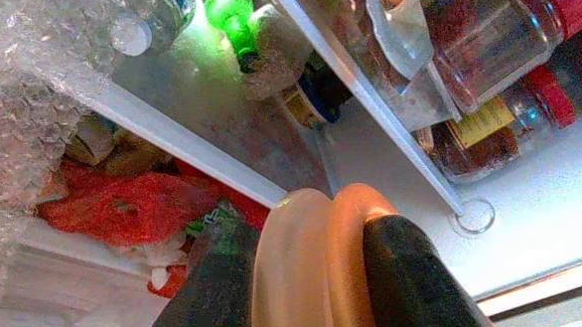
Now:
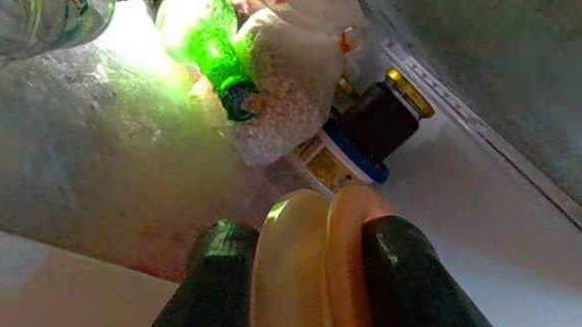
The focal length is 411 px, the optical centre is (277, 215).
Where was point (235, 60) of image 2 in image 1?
[245, 37]
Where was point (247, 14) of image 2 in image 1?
[259, 3]
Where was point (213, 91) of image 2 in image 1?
[233, 52]
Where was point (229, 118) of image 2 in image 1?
[240, 70]
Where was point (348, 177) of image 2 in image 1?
[310, 115]
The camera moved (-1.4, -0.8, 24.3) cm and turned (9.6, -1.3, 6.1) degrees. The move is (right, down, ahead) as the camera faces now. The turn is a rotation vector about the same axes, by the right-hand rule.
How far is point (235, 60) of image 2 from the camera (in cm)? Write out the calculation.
Same point in image 1: (245, 37)
Lens distortion: small
Corrected for the turn = (245, 37) rotated by (-9.6, 1.3, -6.1) degrees = (242, 118)
Parallax in y = 118 - 60 = 58 px
Pixels from centre = 118 - 215 = -97 px
Depth = (focal length * move down - pixels from centre * move ahead) / parallax = (411 * (-0.8) - (-97) * 24.3) / 58 = (-328.8 - (-2357.1)) / 58 = 2028.3 / 58 = 35.0 cm
